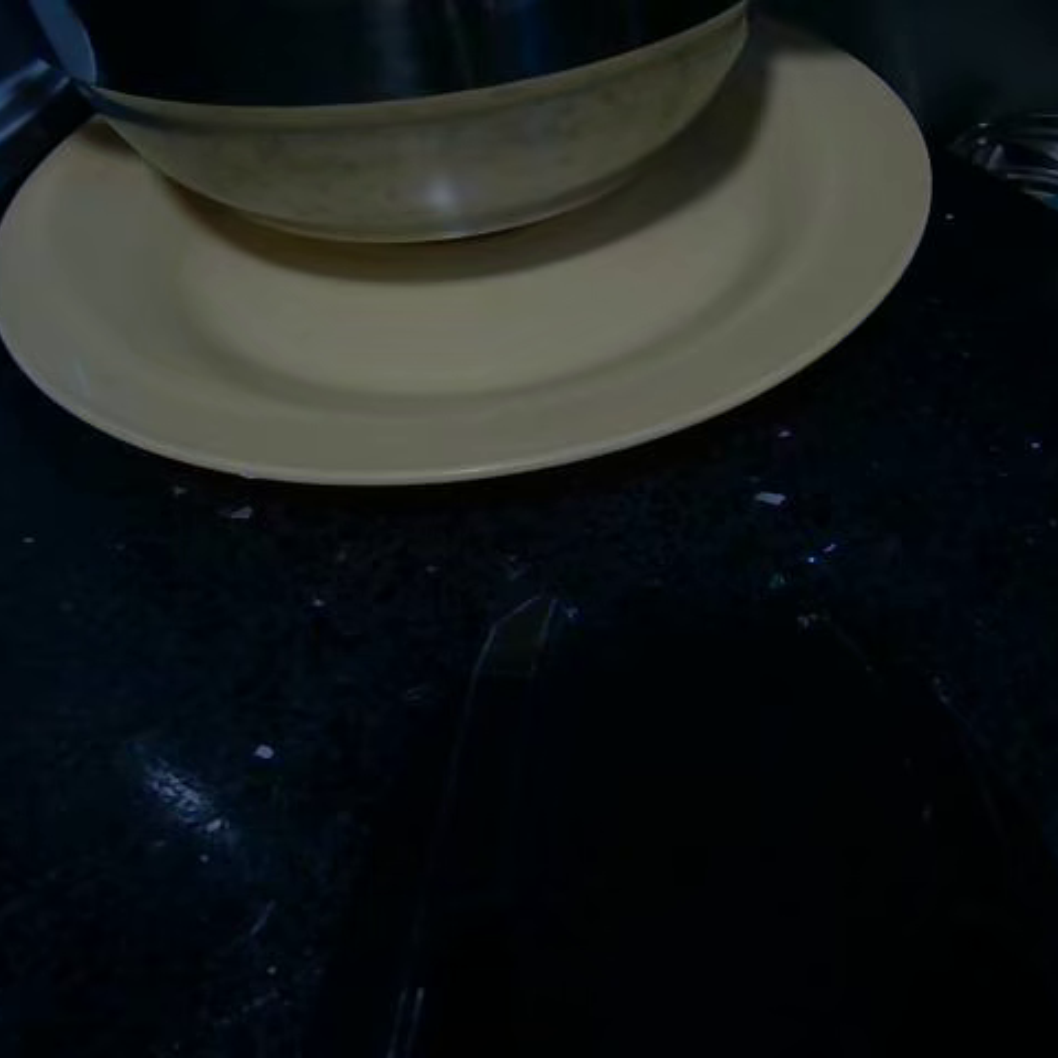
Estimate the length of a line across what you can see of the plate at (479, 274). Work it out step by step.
Actual span ≈ 19.4 cm
Edges: (3, 340), (929, 212)
Apparent span = √((929 − 3)² + (340 − 212)²) = 935 px
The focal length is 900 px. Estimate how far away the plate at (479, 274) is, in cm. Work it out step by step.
Distance from the camera = focal length × actual span ÷ apparent span = 900 × 19.4 ÷ 935 = 18.7 cm
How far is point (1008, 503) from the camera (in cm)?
15.9
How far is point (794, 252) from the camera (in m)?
0.198
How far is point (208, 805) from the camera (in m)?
0.127
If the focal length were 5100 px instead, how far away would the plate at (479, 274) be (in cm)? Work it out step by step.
Distance from the camera = focal length × actual span ÷ apparent span = 5100 × 19.4 ÷ 935 = 105.8 cm
